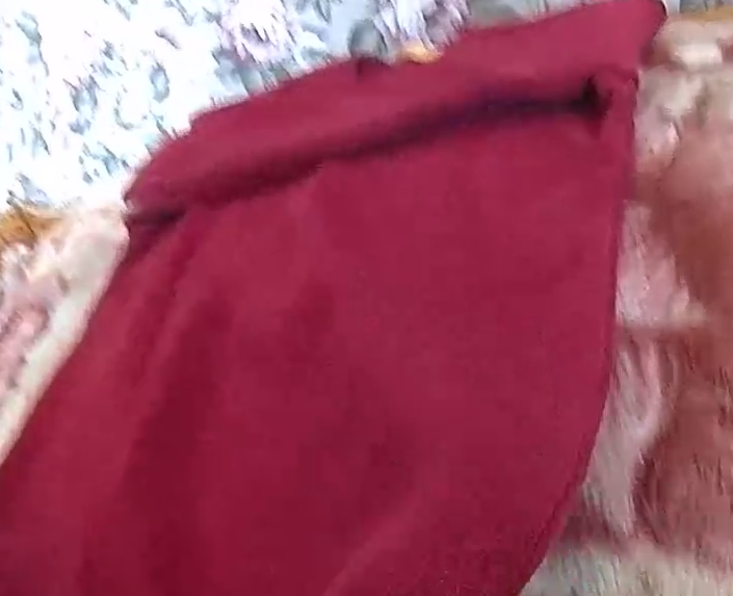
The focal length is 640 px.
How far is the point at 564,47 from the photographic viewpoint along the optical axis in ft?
1.062

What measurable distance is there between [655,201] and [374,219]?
126 mm

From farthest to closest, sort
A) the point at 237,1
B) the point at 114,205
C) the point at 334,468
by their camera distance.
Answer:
1. the point at 114,205
2. the point at 237,1
3. the point at 334,468

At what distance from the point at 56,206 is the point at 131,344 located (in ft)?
1.753

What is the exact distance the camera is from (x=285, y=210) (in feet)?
1.188

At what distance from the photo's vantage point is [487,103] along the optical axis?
1.037 feet

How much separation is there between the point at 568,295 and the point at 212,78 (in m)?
0.497

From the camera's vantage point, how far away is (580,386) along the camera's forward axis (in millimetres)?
173

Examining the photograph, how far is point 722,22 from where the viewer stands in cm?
36.0

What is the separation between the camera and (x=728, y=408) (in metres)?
0.157

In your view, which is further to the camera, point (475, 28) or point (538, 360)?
point (475, 28)

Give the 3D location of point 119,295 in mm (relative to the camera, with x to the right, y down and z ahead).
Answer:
(-162, -9, 405)

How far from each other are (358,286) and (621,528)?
0.495 ft

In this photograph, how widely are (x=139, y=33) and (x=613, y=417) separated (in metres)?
0.621

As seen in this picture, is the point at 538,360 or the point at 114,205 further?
the point at 114,205

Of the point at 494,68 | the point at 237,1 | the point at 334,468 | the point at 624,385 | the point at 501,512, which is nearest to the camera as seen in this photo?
the point at 501,512

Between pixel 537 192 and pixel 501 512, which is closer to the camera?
pixel 501 512

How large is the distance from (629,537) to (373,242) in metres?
0.175

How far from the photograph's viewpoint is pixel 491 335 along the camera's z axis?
8.39 inches

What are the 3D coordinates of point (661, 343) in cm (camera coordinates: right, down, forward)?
(9.1, 1.0, 18.6)

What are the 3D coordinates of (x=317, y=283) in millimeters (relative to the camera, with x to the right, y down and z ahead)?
(-21, -7, 284)

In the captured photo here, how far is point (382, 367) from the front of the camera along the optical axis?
8.99 inches

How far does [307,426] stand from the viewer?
23.4cm
